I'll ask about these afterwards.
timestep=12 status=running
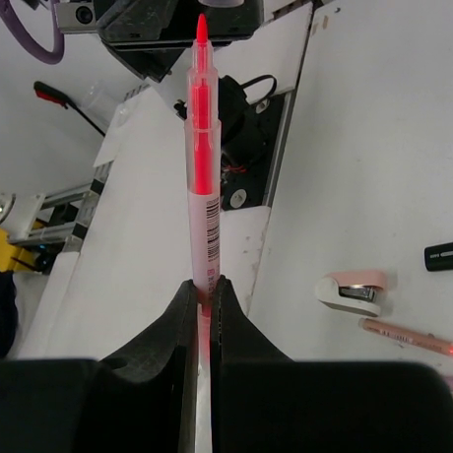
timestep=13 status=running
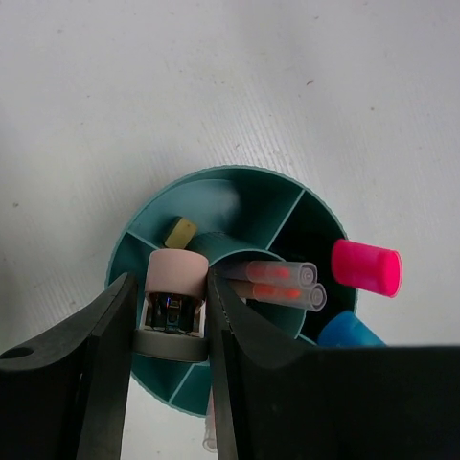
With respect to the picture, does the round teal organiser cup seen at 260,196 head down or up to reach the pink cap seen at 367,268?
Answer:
down
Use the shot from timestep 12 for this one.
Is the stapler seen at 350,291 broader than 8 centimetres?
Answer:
No.
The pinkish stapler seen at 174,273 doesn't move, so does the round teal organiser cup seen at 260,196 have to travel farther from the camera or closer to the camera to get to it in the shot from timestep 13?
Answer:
closer
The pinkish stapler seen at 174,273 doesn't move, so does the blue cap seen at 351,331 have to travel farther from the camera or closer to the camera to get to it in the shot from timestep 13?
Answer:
closer
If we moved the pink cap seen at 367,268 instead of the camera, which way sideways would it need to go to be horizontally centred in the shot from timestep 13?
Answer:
left
